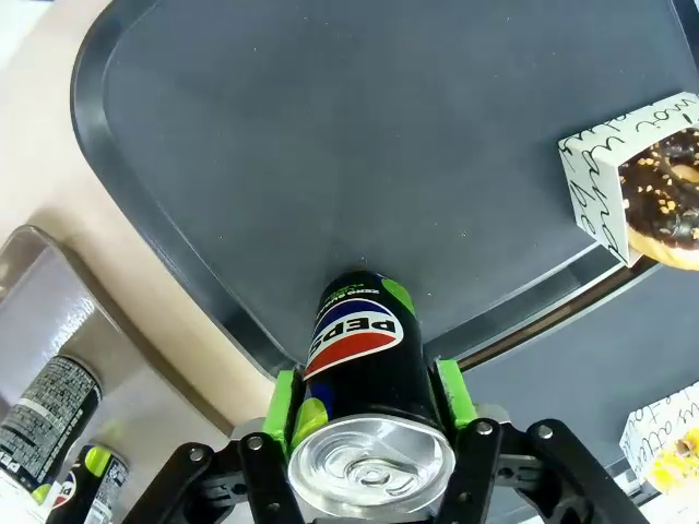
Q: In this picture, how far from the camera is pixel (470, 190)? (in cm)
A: ~18.9 centimetres
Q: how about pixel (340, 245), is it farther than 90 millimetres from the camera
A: Yes
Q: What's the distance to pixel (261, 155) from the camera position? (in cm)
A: ~18.1 centimetres
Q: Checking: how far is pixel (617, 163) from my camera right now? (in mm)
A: ~133 millimetres
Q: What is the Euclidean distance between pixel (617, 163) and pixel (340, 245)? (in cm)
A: ~13.9 centimetres
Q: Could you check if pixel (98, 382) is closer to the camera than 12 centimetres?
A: No
